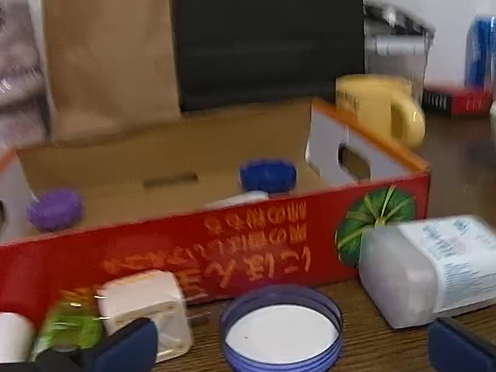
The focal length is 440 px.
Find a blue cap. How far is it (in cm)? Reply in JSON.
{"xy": [268, 175], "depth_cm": 40.5}
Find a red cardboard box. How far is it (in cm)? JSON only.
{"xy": [178, 256], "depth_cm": 24.0}
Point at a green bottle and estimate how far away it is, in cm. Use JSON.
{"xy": [69, 330], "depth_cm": 20.6}
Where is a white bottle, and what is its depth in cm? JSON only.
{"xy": [7, 336], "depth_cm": 20.0}
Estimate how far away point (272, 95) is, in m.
0.580
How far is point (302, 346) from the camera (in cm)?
22.1
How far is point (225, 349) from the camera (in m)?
0.223
